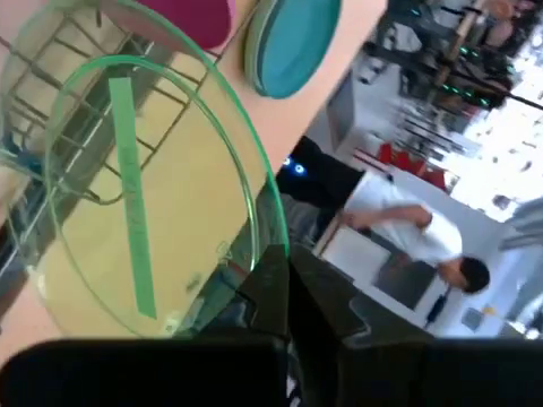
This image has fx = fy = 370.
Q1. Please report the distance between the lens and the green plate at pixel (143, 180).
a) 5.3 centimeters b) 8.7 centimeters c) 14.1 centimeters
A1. c) 14.1 centimeters

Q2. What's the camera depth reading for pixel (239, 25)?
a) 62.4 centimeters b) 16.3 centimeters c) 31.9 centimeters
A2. a) 62.4 centimeters

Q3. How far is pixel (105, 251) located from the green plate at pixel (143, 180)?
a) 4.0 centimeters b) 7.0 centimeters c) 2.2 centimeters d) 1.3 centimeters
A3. a) 4.0 centimeters

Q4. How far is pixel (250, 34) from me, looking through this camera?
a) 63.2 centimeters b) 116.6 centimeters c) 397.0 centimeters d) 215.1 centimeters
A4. a) 63.2 centimeters

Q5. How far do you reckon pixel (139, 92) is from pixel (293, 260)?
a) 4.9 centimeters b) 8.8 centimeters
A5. b) 8.8 centimeters

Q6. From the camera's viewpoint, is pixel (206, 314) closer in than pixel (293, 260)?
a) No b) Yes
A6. a) No

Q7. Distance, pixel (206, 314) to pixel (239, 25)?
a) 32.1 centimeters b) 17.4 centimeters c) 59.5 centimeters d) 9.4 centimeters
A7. c) 59.5 centimeters

